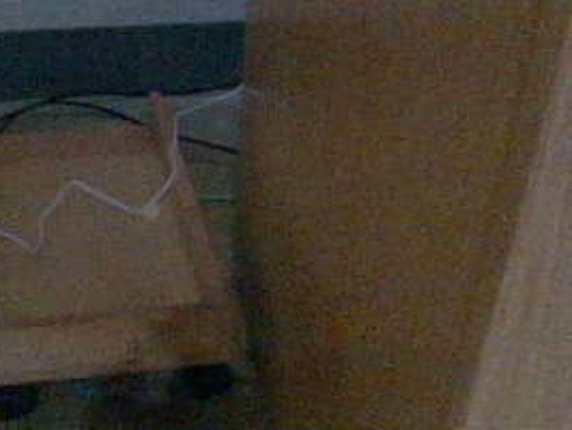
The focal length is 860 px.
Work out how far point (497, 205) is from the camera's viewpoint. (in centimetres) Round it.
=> Looks like 32 centimetres.
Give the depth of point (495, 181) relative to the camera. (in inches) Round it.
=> Maybe 12 inches.
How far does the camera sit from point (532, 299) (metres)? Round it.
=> 0.33 metres or so.
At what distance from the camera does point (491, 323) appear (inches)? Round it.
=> About 13 inches from the camera.
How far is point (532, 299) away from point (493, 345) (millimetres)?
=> Just about 23 millimetres.
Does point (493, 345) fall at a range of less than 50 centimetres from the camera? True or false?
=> True
